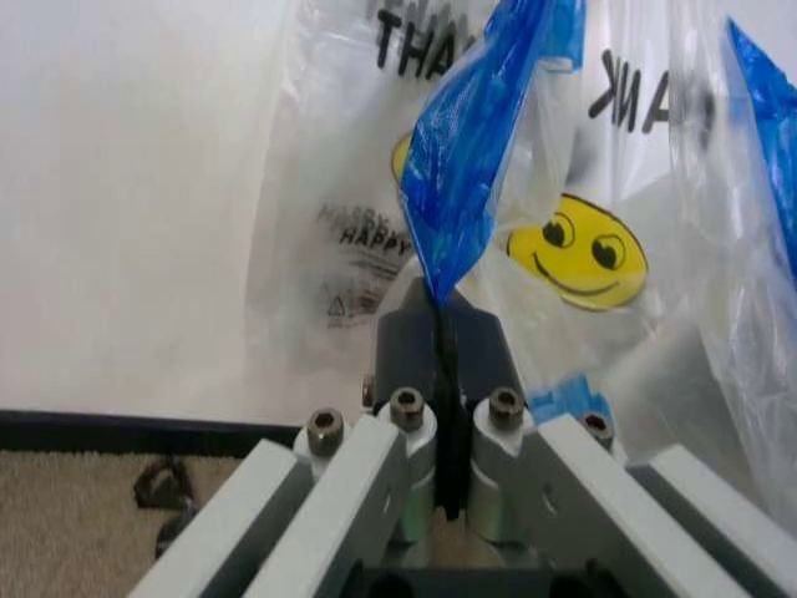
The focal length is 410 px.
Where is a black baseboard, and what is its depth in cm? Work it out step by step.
Location: (26, 430)
Edge pixels: (147, 452), (148, 418)
Span in the image = √((148 - 147)² + (452 - 418)²) = 34 px
True span ≈ 3.8 cm
Distance = focal length × true span / span in the image = 410 × 3.8 / 34 = 45.8 cm
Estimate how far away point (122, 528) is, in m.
0.444
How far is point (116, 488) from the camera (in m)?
0.463
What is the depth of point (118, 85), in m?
0.302
